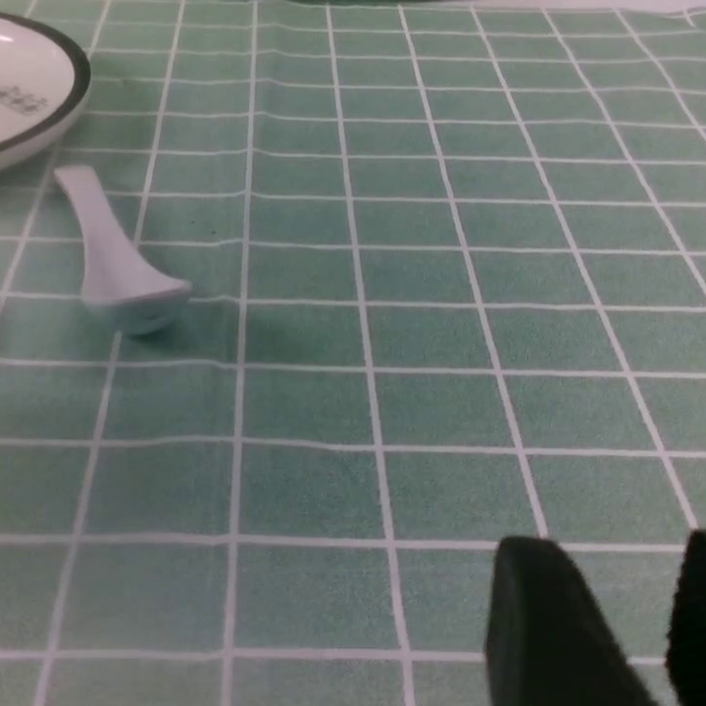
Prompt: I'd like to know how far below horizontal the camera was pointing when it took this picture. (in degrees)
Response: 41

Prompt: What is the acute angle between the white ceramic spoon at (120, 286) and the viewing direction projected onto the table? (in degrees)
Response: 37

